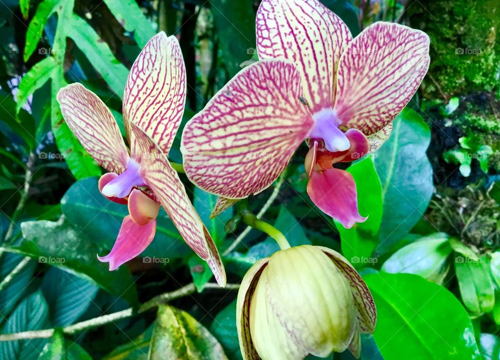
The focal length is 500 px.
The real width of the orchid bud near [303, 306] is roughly 0.041 m.
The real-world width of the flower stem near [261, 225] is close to 0.004 m.
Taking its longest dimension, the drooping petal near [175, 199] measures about 0.056 m.
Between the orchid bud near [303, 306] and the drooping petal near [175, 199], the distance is 0.049 m.
